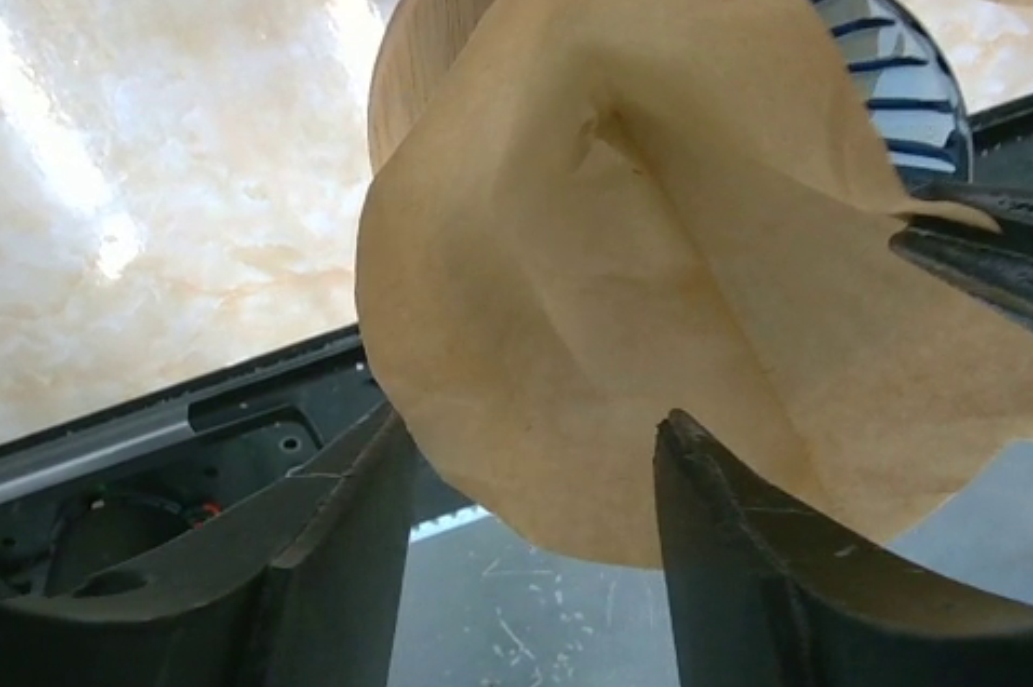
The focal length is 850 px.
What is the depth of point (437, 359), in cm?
13.6
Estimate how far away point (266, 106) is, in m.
0.316
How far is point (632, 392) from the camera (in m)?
0.162
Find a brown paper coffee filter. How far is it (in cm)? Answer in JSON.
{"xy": [632, 219], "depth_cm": 16.5}
